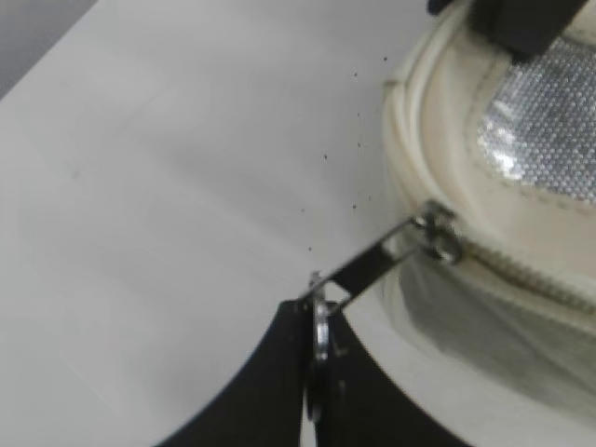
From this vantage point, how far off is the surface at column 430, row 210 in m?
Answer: 0.087
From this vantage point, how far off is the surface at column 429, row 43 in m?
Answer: 0.096
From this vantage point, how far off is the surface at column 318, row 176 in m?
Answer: 0.251
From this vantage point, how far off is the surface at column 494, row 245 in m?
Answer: 0.080
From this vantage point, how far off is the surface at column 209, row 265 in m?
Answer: 0.241
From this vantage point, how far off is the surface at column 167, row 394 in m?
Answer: 0.219
